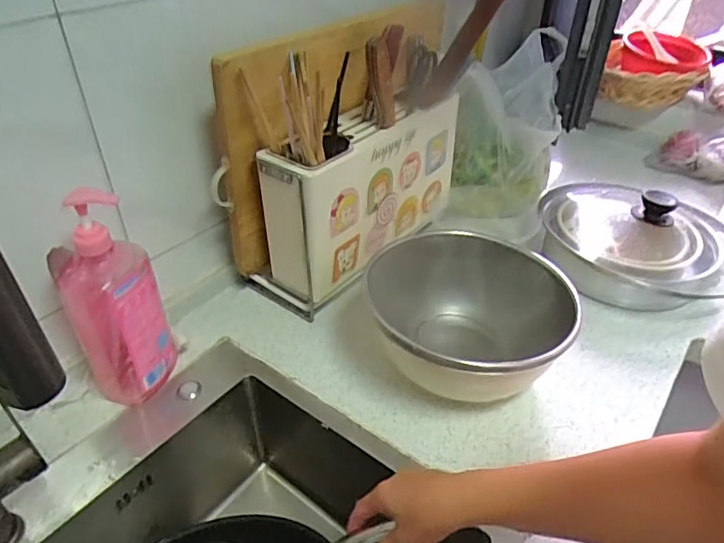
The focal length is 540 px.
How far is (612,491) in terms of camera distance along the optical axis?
396 mm

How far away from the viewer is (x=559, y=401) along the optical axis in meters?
0.670

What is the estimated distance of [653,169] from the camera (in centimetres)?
114.6

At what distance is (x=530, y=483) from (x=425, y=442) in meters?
0.202

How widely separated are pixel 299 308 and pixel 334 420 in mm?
193

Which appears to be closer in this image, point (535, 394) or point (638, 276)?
point (535, 394)

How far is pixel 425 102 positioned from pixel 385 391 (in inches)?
18.91

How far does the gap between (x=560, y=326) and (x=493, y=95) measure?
1.718ft

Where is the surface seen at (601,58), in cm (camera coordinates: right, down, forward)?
(41.2, -36.6, 93.2)

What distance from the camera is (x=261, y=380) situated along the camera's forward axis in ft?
2.288

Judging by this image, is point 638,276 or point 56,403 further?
point 638,276

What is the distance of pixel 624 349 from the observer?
74.9 cm

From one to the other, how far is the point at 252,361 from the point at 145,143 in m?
0.340

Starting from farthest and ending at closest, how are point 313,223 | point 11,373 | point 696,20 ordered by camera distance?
point 696,20, point 313,223, point 11,373

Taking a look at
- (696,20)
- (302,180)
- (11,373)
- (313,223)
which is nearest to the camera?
(11,373)

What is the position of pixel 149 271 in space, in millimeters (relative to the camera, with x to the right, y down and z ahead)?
(-243, 0, 619)

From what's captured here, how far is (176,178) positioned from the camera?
79.5 centimetres

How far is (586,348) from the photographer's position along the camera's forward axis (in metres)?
0.743

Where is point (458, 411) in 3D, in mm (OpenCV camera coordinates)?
(116, 169, 653)

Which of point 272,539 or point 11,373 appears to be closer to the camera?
point 11,373

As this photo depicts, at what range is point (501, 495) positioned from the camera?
429mm

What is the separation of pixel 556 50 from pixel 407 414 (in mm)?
780

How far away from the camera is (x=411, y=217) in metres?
0.871
